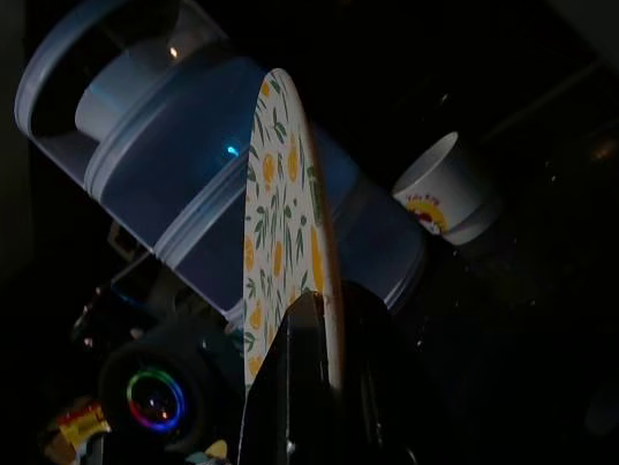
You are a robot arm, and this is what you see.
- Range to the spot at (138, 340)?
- 21.3 inches
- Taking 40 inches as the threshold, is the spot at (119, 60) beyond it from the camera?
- no
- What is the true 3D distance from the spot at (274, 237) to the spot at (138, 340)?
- 16.9 inches
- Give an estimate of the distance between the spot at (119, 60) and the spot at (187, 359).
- 12.8 inches
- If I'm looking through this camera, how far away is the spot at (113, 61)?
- 17.0 inches
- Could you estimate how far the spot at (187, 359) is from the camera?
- 21.0 inches
